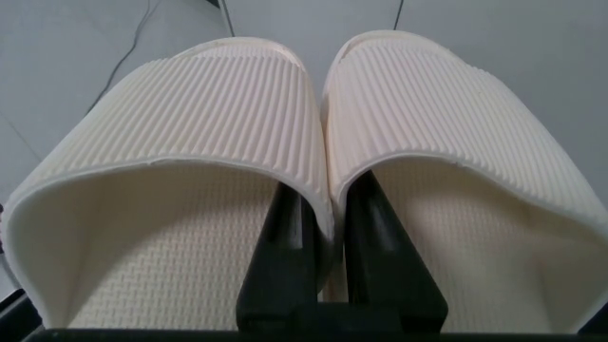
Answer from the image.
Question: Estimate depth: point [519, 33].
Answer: 0.21m

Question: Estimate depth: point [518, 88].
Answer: 0.24m

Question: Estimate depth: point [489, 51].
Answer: 0.24m

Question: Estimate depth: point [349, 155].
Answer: 0.10m

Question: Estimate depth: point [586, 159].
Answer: 0.24m

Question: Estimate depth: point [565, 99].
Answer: 0.22m

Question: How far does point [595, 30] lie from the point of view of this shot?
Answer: 0.19m

